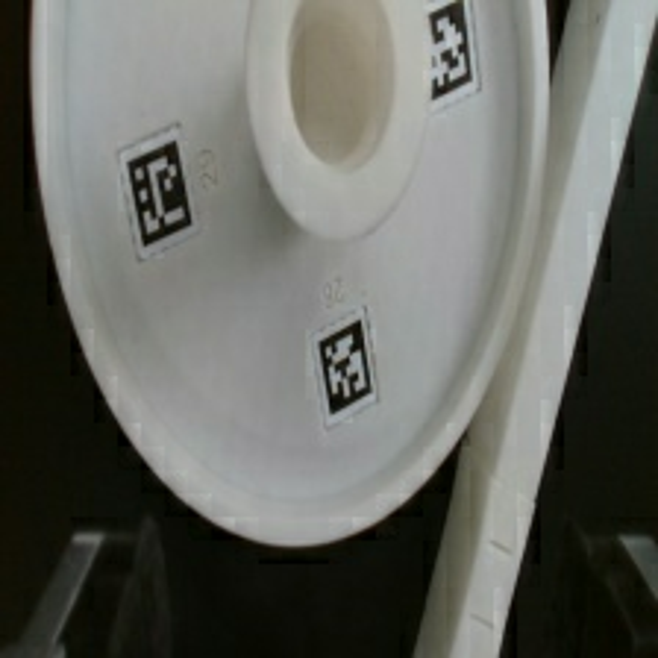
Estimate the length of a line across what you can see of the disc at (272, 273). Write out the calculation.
True size ≈ 19.0 cm
Endpoints: (60, 273), (524, 273)
Size in pixels = 524 - 60 = 464 px
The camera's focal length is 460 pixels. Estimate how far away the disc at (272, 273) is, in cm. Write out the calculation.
Depth = focal length · true size / size in pixels = 460 · 19.0 / 464 = 18.8 cm
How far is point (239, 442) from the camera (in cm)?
20.5
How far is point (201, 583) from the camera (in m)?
0.21
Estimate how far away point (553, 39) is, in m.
0.21
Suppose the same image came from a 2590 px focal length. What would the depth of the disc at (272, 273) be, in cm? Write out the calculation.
Depth = focal length · true size / size in pixels = 2590 · 19.0 / 464 = 106.1 cm
